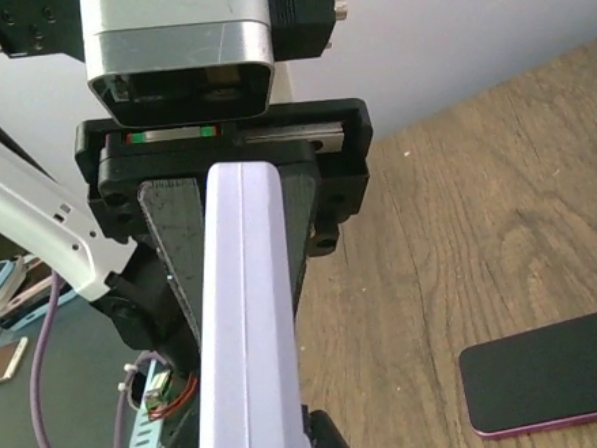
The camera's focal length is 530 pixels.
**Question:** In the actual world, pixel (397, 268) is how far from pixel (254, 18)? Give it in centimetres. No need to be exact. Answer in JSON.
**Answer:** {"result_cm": 40}

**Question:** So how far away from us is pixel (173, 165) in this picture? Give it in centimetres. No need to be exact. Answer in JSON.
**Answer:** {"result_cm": 17}

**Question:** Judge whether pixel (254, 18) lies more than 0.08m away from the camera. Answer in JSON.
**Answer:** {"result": true}

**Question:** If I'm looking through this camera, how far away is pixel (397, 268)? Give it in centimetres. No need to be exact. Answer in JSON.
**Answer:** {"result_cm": 50}

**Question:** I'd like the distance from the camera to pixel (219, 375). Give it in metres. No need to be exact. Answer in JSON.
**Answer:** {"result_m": 0.06}

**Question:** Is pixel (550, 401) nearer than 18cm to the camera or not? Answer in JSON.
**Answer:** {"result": false}

